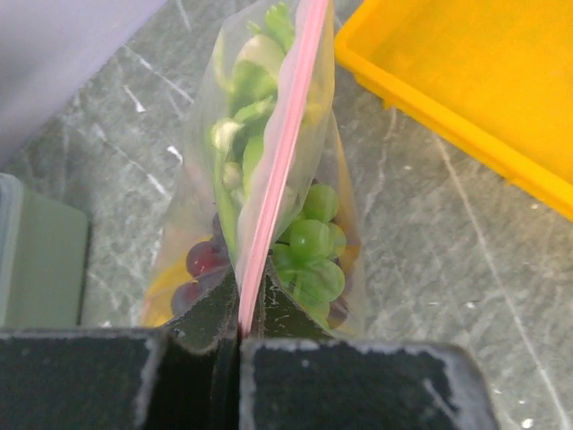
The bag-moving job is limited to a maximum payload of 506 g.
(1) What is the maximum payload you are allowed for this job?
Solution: The maximum payload is 506 g.
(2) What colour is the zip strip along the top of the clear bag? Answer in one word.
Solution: Pink
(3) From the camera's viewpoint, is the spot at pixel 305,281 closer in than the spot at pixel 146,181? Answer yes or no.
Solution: Yes.
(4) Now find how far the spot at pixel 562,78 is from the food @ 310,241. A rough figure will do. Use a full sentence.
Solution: As the crow flies, the food @ 310,241 to the spot at pixel 562,78 is 32cm.
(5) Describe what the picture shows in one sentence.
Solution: Dark gripper jaws are at the pink-edged opening of a clear plastic bag holding green and dark red grape-like items and other green pieces, on a grey marbled surface with a yellow tray nearby.
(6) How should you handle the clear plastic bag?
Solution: Grip it firmly by its sealing strip and lift it slowly so the contents aren't squashed or spilled.
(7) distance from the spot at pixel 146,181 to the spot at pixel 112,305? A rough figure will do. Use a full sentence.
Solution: Going straight from the spot at pixel 146,181 to the spot at pixel 112,305 covers 14cm.
